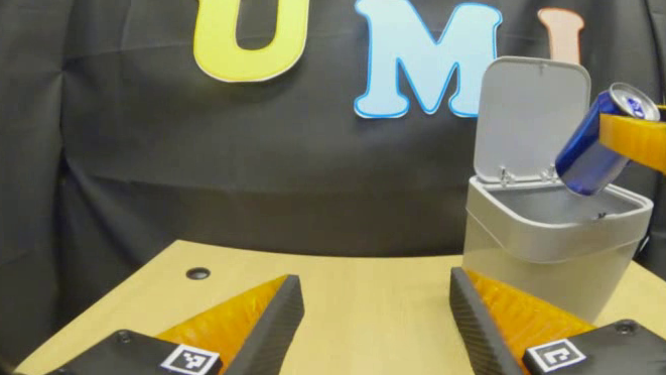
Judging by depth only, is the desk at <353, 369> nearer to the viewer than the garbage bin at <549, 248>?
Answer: No.
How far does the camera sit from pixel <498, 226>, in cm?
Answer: 37.1 centimeters.
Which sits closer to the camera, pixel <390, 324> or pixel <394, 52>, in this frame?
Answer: Pixel <390, 324>.
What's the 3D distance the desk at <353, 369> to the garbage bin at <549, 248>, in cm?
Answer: 38.5 centimeters.
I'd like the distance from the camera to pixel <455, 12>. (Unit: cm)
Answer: 65.7 centimeters.
